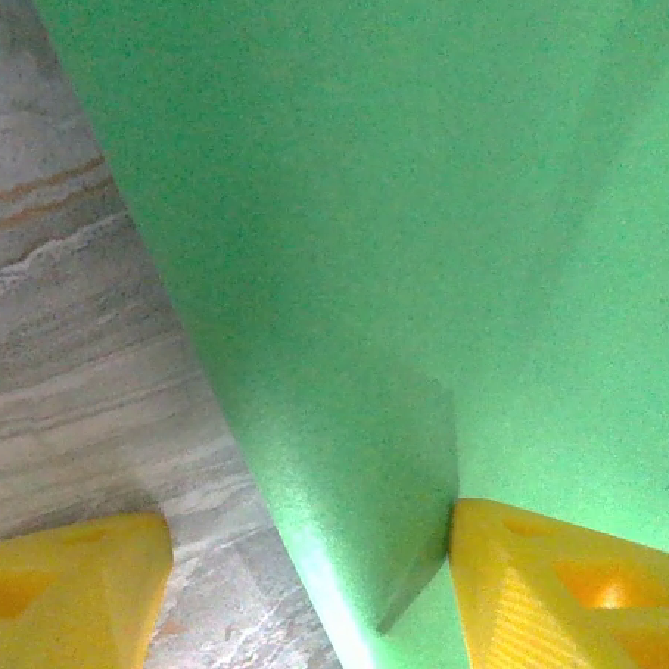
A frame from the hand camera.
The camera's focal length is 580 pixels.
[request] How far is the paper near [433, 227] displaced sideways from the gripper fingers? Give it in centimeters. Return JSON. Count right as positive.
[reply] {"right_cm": 1.6}
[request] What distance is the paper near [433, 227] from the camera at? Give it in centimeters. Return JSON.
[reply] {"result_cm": 7.1}
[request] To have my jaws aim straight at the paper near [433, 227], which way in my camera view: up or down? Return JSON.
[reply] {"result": "up"}
